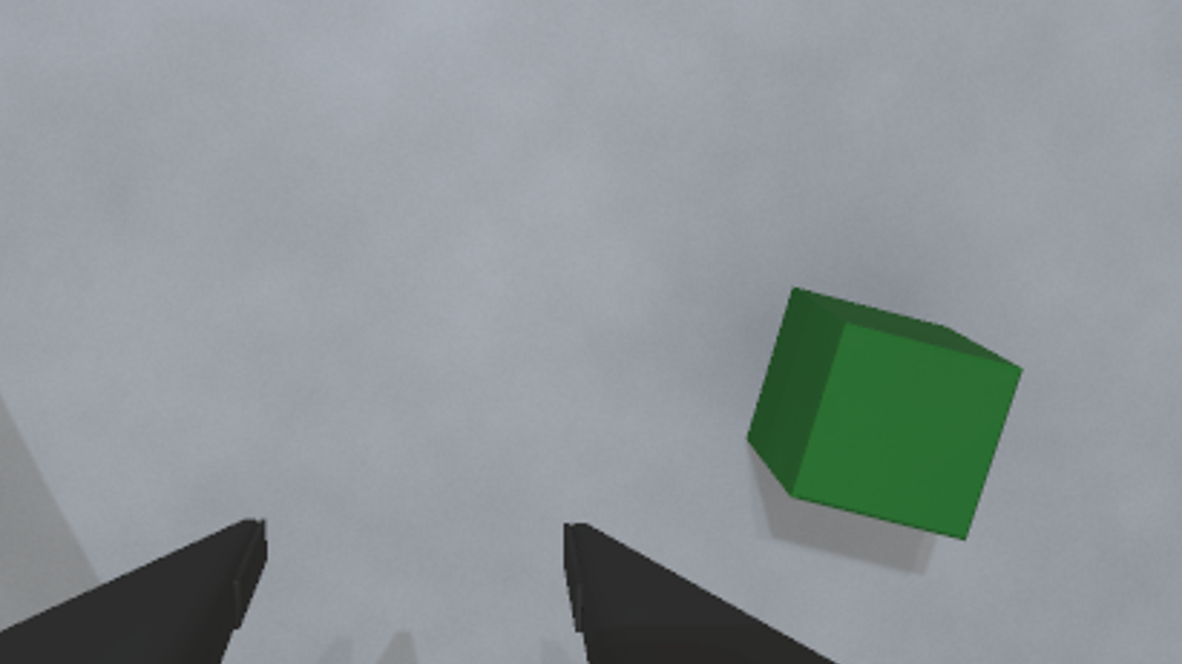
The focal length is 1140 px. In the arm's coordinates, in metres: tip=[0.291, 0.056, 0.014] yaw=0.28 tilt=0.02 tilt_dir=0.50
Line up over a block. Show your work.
Block: at (881, 415)
Where the gripper would land: (428, 348)
Error right in the image ≈ 0.081 m
Error up in the image ≈ -0.003 m
Image right, in the arm's axes = (cos(yaw), sin(yaw)) = (cos(0.28), sin(0.28)) = (0.961, 0.276)
Image up, in the arm's axes = (-sin(yaw), cos(yaw)) = (-0.276, 0.961)
Move = error right × image right + error up × image up = 0.081 × (0.961, 0.276) + (-0.003) × (-0.276, 0.961) = (0.079, 0.019) m
Target = tip + move = (0.291, 0.056) + (0.079, 0.019) = (0.370, 0.075) m
Distance to move = √(0.079² + 0.019²) = 0.081 m
Lined up before moving (within 0.02 m)? 0.081 ≥ 0.02, so no
